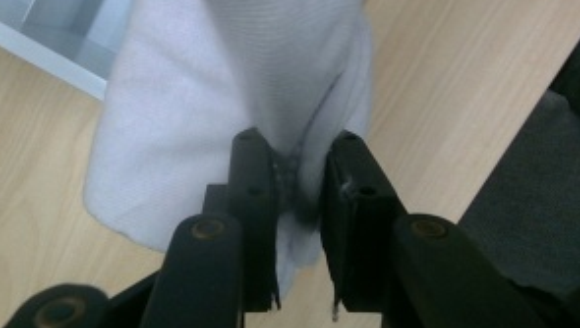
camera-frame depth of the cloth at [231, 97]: 0.108 meters
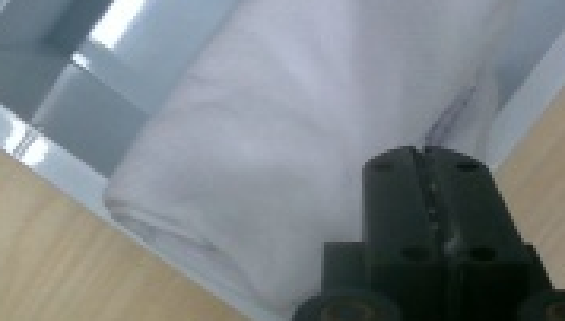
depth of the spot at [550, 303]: 0.071 meters
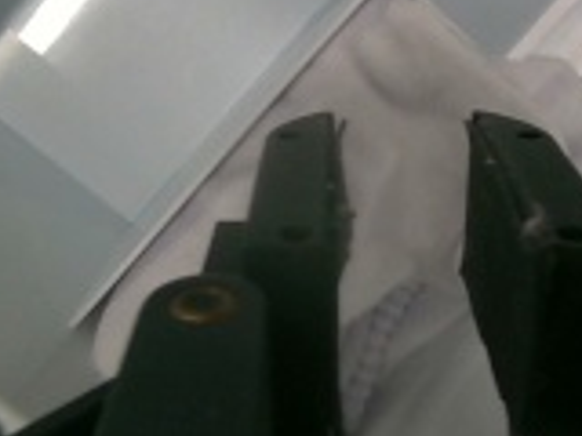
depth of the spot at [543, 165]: 0.087 meters
